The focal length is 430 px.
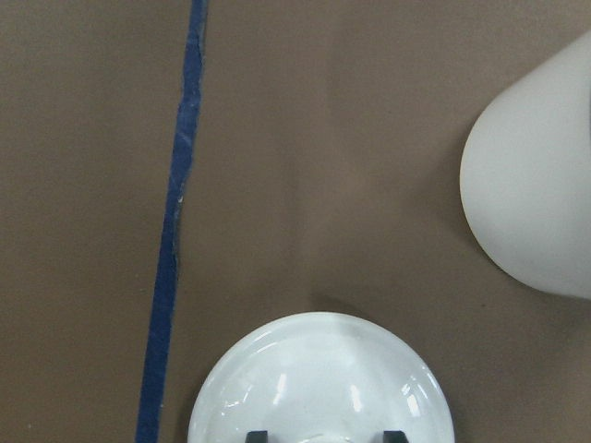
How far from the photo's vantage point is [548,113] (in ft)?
0.395

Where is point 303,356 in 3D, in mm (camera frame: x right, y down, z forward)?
(3, 55, 177)

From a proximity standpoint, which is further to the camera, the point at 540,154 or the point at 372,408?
the point at 372,408

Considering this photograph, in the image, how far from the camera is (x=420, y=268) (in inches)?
7.48

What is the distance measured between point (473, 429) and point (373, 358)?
0.058 metres

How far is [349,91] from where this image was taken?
0.192m

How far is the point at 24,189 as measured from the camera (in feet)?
0.626

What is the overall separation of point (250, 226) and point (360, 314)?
6.2cm

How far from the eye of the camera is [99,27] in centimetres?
19.3

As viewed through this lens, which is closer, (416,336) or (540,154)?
(540,154)

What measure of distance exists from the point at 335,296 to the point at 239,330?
1.77 inches

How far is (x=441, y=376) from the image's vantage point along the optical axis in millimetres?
188

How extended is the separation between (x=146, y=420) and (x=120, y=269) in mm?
67

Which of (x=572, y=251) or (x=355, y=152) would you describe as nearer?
(x=572, y=251)

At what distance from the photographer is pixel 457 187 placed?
191 millimetres

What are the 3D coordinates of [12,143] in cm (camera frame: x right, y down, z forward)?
(-12.7, -3.6, 19.1)

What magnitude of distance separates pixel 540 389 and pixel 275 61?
18.7 cm

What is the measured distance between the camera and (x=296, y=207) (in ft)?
0.626

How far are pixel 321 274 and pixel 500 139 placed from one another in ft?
0.292

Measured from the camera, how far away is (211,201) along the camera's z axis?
19.1 centimetres

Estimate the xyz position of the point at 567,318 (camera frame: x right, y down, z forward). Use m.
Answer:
(0.120, 0.042, 0.189)
